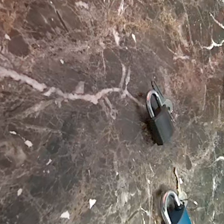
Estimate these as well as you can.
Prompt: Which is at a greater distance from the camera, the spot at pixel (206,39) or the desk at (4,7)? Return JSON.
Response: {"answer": "spot at pixel (206,39)"}

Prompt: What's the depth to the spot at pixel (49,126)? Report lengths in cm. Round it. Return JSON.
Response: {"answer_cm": 21}

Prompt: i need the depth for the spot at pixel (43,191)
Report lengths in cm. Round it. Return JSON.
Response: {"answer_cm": 20}

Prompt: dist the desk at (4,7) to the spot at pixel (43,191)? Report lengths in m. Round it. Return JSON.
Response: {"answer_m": 0.11}

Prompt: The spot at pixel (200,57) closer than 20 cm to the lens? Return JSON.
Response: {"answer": false}

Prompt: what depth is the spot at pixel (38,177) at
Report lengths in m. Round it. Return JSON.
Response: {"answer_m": 0.20}

